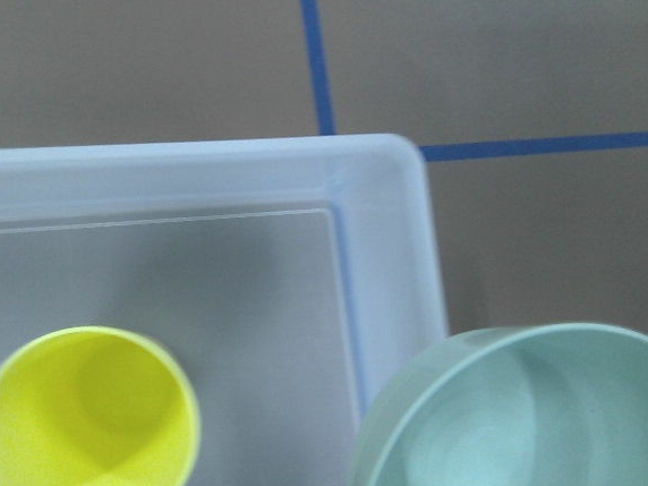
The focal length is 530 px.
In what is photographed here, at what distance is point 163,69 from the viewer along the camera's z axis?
29.2 cm

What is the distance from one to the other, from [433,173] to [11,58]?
0.244 m

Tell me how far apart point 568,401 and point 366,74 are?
209 millimetres

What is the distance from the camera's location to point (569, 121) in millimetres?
342

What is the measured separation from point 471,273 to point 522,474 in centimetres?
13.6

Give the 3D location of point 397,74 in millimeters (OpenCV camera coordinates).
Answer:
(44, -103, 320)

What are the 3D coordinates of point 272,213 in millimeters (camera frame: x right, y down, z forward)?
(-29, -17, 299)

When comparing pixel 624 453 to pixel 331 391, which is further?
pixel 331 391

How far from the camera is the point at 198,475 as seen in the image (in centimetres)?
28.2

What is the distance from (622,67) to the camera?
0.354 m

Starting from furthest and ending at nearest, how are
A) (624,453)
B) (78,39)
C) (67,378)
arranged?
1. (78,39)
2. (67,378)
3. (624,453)

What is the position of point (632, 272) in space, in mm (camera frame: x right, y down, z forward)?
(200, 19, 344)

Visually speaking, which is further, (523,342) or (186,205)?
(186,205)

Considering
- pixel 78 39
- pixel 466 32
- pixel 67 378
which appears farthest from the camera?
pixel 466 32

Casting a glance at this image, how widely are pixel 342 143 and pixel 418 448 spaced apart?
0.392ft

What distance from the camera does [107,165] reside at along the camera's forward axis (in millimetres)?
195

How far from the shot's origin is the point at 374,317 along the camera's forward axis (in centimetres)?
28.2

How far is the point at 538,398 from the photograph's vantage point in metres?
0.204

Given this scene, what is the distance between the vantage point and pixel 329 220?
305 millimetres

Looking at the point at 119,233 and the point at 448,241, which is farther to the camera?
the point at 448,241

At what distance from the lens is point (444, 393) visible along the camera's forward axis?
0.658 ft

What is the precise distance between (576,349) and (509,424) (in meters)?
0.040

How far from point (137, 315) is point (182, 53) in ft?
0.484
